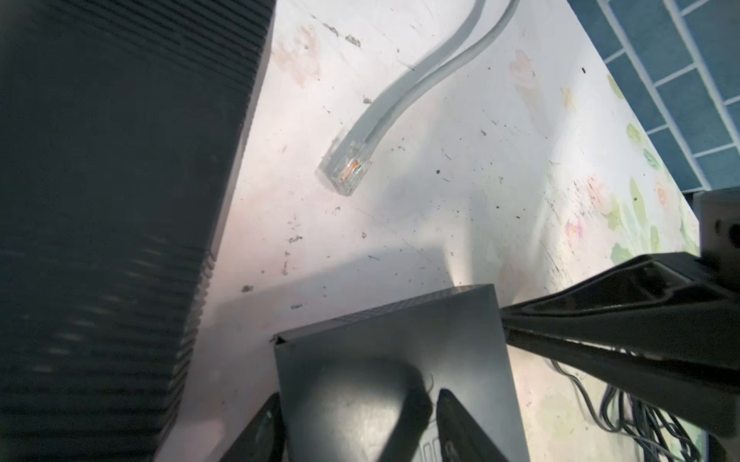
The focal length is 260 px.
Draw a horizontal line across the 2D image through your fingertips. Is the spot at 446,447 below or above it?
below

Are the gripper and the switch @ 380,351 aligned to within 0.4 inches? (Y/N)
N

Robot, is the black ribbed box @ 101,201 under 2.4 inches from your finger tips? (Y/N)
N

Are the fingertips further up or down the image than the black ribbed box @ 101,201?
down

